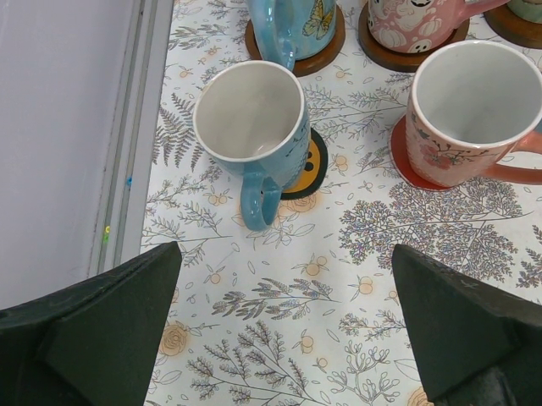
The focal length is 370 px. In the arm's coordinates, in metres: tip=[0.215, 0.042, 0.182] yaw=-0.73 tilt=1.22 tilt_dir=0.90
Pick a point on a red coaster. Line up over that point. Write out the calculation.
Red coaster: at (413, 182)
Spot straight below the gripper: (321, 296)
Gap right in the picture ≈ 0.087 m
Gap up in the picture ≈ 0.098 m
Picture right, in the arm's axes = (cos(yaw), sin(yaw)) = (cos(-0.73), sin(-0.73)) = (0.745, -0.667)
Picture up, in the arm's axes = (-sin(yaw), cos(yaw)) = (0.667, 0.745)
Move = gap right × picture right + gap up × picture up = 0.087 × (0.745, -0.667) + 0.098 × (0.667, 0.745) = (0.130, 0.015) m
New position = tip + move = (0.215, 0.042) + (0.130, 0.015) = (0.345, 0.057) m
Distance to move = √(0.130² + 0.015²) = 0.131 m
Lined up before moving (within 0.02 m)? 0.131 ≥ 0.02, so no
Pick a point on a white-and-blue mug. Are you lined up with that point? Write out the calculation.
White-and-blue mug: at (251, 122)
Spot straight below the gripper: (321, 296)
Gap right in the picture ≈ -0.053 m
Gap up in the picture ≈ 0.148 m
Picture right, in the arm's axes = (cos(yaw), sin(yaw)) = (cos(-0.73), sin(-0.73)) = (0.745, -0.667)
Picture up, in the arm's axes = (-sin(yaw), cos(yaw)) = (0.667, 0.745)
Move = gap right × picture right + gap up × picture up = -0.053 × (0.745, -0.667) + 0.148 × (0.667, 0.745) = (0.059, 0.146) m
New position = tip + move = (0.215, 0.042) + (0.059, 0.146) = (0.274, 0.188) m
Distance to move = √(0.059² + 0.146²) = 0.157 m
Lined up (within 0.02 m)? 0.157 ≥ 0.02, so no
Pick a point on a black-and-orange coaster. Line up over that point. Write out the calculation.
Black-and-orange coaster: at (311, 178)
Spot straight below the gripper: (321, 296)
Gap right in the picture ≈ -0.006 m
Gap up in the picture ≈ 0.109 m
Picture right, in the arm's axes = (cos(yaw), sin(yaw)) = (cos(-0.73), sin(-0.73)) = (0.745, -0.667)
Picture up, in the arm's axes = (-sin(yaw), cos(yaw)) = (0.667, 0.745)
Move = gap right × picture right + gap up × picture up = -0.006 × (0.745, -0.667) + 0.109 × (0.667, 0.745) = (0.068, 0.085) m
New position = tip + move = (0.215, 0.042) + (0.068, 0.085) = (0.283, 0.127) m
Distance to move = √(0.068² + 0.085²) = 0.109 m
Lined up before moving (within 0.02 m)? 0.109 ≥ 0.02, so no
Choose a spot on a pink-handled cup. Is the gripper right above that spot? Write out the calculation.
Pink-handled cup: at (478, 90)
Spot straight below the gripper: (321, 296)
Gap right in the picture ≈ 0.130 m
Gap up in the picture ≈ 0.142 m
Picture right, in the arm's axes = (cos(yaw), sin(yaw)) = (cos(-0.73), sin(-0.73)) = (0.745, -0.667)
Picture up, in the arm's axes = (-sin(yaw), cos(yaw)) = (0.667, 0.745)
Move = gap right × picture right + gap up × picture up = 0.130 × (0.745, -0.667) + 0.142 × (0.667, 0.745) = (0.192, 0.019) m
New position = tip + move = (0.215, 0.042) + (0.192, 0.019) = (0.407, 0.061) m
Distance to move = √(0.192² + 0.019²) = 0.193 m
Lined up (within 0.02 m)? 0.193 ≥ 0.02, so no
